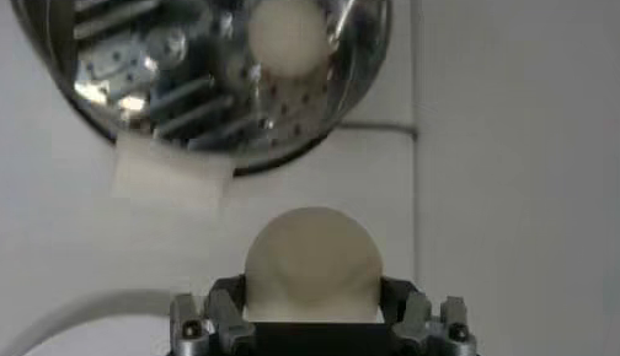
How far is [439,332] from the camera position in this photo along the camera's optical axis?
0.162 m

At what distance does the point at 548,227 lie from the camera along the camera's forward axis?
0.626 metres

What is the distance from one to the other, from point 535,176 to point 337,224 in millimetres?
528

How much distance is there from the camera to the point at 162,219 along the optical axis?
471 mm

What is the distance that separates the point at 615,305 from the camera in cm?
62.8

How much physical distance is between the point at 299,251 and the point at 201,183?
11.4cm

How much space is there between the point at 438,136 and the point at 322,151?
181 mm

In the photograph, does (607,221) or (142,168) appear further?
(607,221)

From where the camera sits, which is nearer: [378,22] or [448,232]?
[378,22]

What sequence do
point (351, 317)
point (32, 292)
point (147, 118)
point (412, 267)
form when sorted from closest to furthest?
point (351, 317) → point (147, 118) → point (32, 292) → point (412, 267)

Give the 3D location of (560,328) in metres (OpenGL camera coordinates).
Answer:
(0.359, -0.217, -0.590)

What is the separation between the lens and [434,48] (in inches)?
25.31

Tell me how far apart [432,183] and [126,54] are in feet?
1.388

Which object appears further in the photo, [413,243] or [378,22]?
[413,243]

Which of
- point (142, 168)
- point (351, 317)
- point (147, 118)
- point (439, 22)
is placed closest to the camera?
point (351, 317)

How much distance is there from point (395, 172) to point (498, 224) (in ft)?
0.569

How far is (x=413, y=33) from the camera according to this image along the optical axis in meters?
0.646

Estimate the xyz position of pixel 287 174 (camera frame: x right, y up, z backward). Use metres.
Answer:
(-0.030, 0.004, -0.529)

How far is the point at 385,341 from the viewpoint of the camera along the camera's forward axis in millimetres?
157

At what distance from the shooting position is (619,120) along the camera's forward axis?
723 millimetres

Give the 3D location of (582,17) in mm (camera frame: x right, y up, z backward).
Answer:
(487, 286, -757)

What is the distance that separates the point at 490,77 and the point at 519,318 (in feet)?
1.201

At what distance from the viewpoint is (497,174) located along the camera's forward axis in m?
0.622
